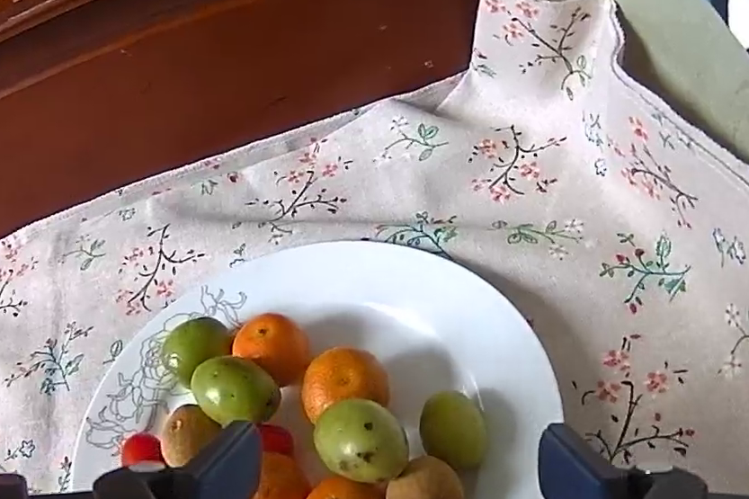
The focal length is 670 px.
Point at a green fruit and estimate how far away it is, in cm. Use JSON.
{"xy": [358, 438], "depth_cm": 21.1}
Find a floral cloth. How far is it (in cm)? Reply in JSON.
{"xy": [708, 337], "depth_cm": 25.5}
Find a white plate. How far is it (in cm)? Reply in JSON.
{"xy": [438, 325], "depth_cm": 28.5}
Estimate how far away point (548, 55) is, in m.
0.314
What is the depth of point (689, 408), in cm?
24.2
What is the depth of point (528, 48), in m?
0.313
